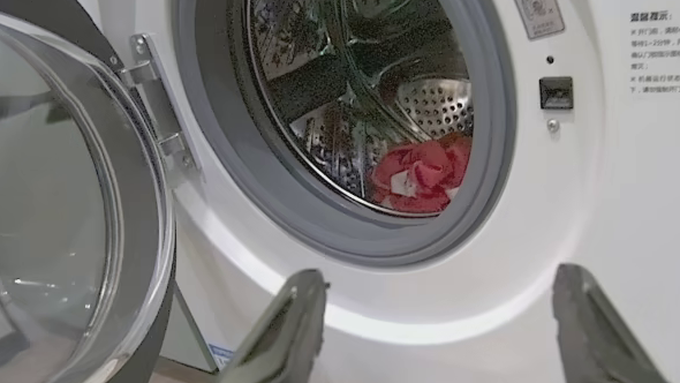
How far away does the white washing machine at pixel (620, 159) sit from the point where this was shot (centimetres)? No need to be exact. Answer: It's 33 cm away.
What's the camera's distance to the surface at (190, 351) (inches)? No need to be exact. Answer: Close to 33 in.
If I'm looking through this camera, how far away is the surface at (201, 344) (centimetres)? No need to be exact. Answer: About 81 cm.
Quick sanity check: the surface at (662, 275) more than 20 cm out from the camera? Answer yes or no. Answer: yes
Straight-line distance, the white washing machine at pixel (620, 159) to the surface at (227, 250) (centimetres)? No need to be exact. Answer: They're about 44 cm apart.
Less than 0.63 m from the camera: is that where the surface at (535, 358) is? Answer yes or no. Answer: yes
